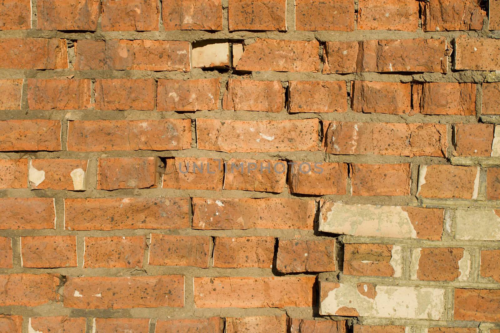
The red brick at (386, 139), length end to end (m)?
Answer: roughly 0.245 metres
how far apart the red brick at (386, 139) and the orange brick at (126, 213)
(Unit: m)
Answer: roughly 0.542 metres
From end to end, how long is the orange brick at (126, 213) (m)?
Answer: roughly 0.273 metres
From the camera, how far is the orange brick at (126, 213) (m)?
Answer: roughly 0.881 metres
